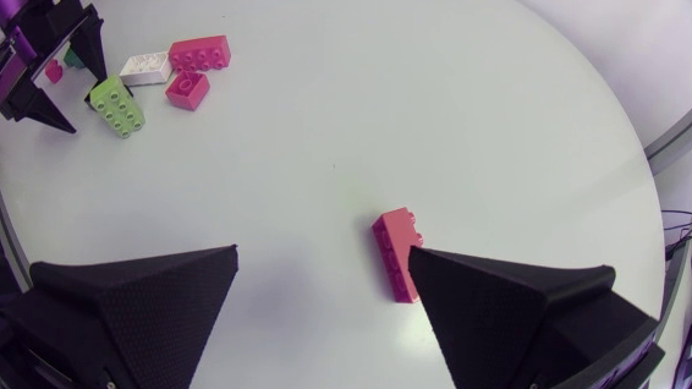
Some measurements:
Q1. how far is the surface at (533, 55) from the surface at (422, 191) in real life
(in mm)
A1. 353 mm.

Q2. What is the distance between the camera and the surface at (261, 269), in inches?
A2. 7.5 in.

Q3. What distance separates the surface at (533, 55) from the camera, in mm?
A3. 341 mm.

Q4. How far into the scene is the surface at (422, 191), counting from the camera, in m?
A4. 0.228 m.

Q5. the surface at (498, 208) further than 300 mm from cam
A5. No.

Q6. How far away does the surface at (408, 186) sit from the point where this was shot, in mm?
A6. 228 mm.

